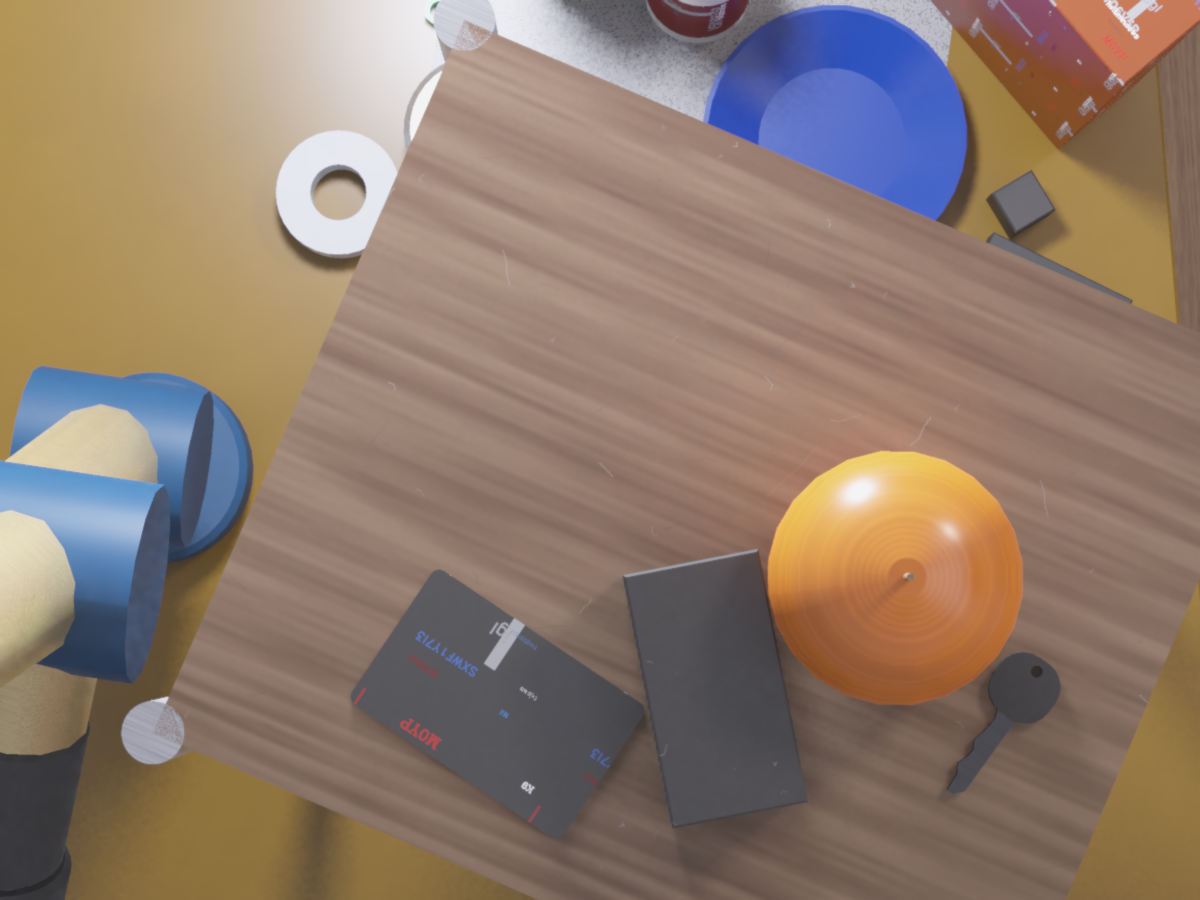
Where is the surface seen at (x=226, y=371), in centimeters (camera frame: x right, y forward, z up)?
(-21.2, 156.9, 4.5)

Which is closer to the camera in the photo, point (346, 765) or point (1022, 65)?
point (346, 765)

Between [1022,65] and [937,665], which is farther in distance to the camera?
[1022,65]

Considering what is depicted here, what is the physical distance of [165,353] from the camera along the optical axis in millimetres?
1570

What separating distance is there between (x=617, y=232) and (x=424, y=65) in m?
0.664

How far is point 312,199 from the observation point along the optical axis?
1567 mm

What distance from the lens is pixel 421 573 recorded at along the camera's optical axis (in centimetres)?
93.3

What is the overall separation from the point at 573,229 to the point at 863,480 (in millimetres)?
142

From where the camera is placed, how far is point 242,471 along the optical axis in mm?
1533

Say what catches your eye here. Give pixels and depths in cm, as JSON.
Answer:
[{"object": "card", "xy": [497, 703], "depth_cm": 93.0}, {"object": "box", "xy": [715, 688], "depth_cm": 89.6}]

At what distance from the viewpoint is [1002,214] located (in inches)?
61.11

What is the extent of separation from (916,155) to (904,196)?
0.025m

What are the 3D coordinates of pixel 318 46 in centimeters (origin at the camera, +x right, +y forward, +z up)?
(-16.1, 157.9, 23.1)

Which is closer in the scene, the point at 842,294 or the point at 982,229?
the point at 842,294

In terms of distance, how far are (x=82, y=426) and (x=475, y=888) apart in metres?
0.388

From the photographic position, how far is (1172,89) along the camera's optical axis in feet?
8.028

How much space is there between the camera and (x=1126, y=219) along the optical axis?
61.94 inches

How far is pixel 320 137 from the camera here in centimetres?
155.7
